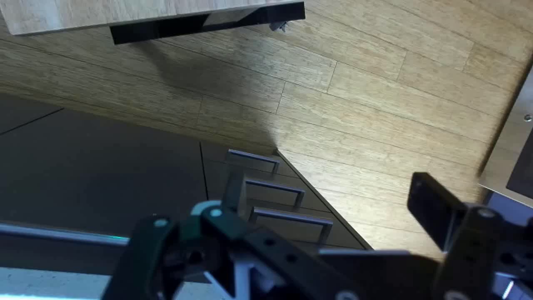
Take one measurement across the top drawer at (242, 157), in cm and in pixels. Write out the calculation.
Actual size ~ 31.7 cm
Endpoints: (202, 150), (290, 167)
Apparent size = sqrt((290 - 202)**2 + (167 - 150)**2) = 90 px
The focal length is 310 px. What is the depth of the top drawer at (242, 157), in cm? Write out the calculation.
Depth = focal length * actual size / apparent size = 310 * 31.7 / 90 = 109.2 cm
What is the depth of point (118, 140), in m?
0.811
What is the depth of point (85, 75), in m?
1.064
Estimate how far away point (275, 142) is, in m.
1.313
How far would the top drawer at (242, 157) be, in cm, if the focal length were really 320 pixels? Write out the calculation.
Depth = focal length * actual size / apparent size = 320 * 31.7 / 90 = 112.7 cm
